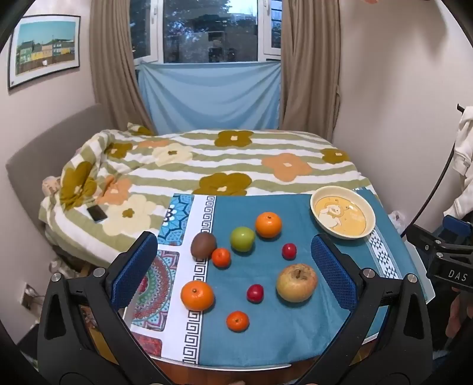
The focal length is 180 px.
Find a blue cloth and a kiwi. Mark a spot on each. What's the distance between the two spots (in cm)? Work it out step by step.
Blue cloth: at (265, 332), depth ≈ 22.3 cm
Kiwi: at (203, 244), depth ≈ 34.4 cm
Difference in the image plane ≈ 16.9 cm
Depth difference = 34.4 − 22.3 = 12.1 cm
Total distance = √(difference in the image plane² + depth difference²) = √(16.9² + 12.1²) = 20.8 cm
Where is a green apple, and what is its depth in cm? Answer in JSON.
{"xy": [242, 239], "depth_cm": 34.6}
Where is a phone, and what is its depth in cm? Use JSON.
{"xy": [96, 213], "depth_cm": 66.9}
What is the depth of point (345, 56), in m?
1.026
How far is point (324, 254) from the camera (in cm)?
9.2
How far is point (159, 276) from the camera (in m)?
0.308
